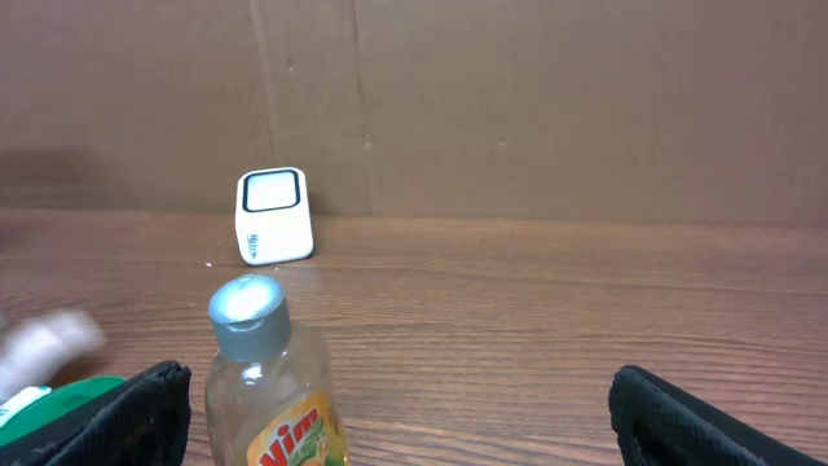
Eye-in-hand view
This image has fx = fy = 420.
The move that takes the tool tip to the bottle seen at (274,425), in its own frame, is 5.9 centimeters left, 8.1 centimeters down and 5.8 centimeters forward.
